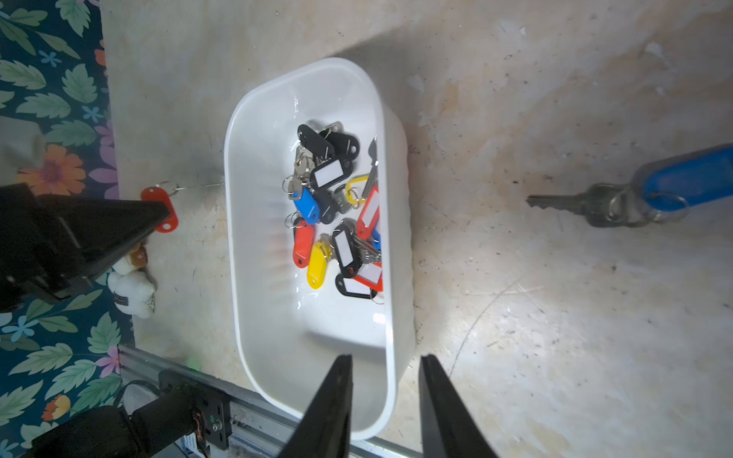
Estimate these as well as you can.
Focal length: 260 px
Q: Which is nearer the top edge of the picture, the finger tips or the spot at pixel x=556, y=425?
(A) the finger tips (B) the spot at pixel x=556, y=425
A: (A)
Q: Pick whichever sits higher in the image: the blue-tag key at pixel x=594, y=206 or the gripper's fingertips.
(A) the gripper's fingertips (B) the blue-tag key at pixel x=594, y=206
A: (B)
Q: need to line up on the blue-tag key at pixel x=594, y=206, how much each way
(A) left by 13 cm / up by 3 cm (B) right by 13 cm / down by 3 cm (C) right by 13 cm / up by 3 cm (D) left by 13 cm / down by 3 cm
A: (C)
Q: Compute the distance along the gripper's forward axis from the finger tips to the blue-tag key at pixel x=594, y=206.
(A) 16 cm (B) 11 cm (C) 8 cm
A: (C)
